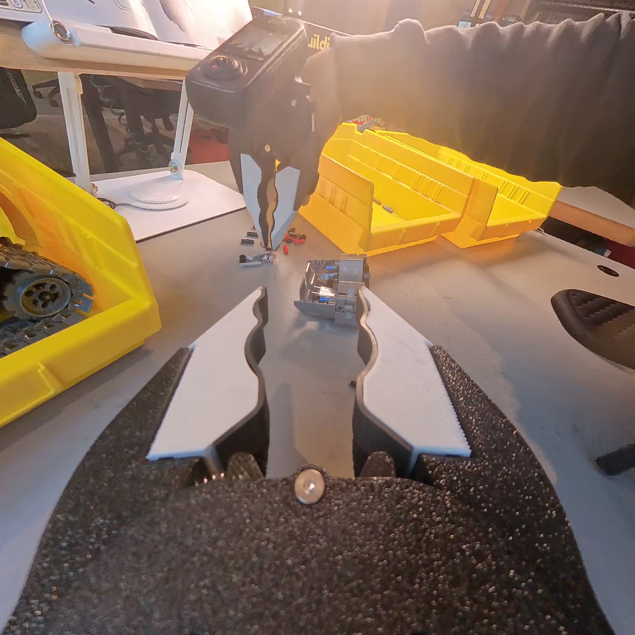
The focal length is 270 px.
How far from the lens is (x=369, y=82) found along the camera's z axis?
0.25 metres

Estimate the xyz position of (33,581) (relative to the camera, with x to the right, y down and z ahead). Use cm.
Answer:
(-11.5, 10.7, 10.8)

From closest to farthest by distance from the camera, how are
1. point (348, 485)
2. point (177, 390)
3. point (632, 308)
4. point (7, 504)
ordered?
1. point (348, 485)
2. point (177, 390)
3. point (7, 504)
4. point (632, 308)

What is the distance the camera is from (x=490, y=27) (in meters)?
0.22

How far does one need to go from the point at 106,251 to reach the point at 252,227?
22.3cm

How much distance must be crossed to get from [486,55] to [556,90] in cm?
6.4

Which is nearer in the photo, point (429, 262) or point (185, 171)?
point (429, 262)

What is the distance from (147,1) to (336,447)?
0.42m

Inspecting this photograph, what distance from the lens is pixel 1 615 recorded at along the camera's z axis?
0.11m

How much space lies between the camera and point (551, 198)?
0.47m

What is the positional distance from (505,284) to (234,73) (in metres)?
0.41

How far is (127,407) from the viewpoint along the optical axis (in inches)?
2.84

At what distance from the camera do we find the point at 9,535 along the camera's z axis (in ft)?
0.42

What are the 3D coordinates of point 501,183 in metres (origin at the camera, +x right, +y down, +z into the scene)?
(0.367, -0.268, 0.533)

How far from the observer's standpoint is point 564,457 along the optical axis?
209 mm

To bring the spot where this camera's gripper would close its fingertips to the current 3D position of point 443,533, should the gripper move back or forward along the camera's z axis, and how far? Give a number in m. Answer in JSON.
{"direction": "back", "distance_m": 0.107}

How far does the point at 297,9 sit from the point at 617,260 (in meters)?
0.88

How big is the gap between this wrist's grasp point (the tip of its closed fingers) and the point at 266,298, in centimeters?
3.1

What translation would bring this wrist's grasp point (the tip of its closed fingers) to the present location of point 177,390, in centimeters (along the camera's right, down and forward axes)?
(-4.0, 3.5, -7.6)

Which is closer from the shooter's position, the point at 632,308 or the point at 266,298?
the point at 266,298

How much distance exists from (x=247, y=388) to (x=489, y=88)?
31.9 centimetres

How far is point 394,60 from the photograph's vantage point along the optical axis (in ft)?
0.79

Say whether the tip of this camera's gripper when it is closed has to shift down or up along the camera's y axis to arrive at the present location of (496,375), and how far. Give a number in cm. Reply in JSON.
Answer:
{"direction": "down", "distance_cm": 7.1}

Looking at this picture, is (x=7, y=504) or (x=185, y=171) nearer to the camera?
(x=7, y=504)

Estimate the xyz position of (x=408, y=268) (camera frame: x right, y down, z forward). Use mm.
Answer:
(128, -69, 374)

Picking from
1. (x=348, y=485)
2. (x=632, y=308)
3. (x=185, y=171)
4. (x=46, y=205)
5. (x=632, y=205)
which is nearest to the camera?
(x=348, y=485)

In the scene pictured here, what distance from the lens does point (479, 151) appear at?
0.893 feet
